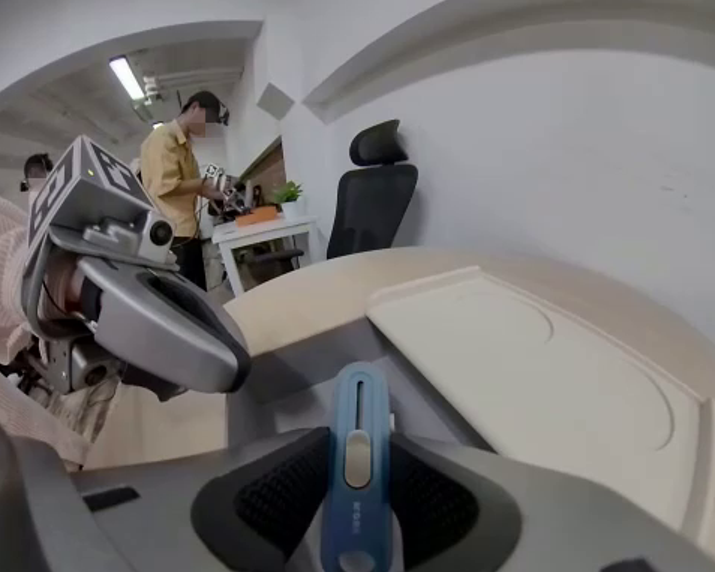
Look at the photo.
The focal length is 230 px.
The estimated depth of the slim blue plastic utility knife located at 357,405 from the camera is 10.6 centimetres.
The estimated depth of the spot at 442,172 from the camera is 78.6 centimetres.
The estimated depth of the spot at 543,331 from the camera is 14.7 centimetres.
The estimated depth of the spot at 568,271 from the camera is 45.3 centimetres.
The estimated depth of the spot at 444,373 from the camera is 12.6 centimetres.
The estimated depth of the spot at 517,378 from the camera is 11.4 centimetres.
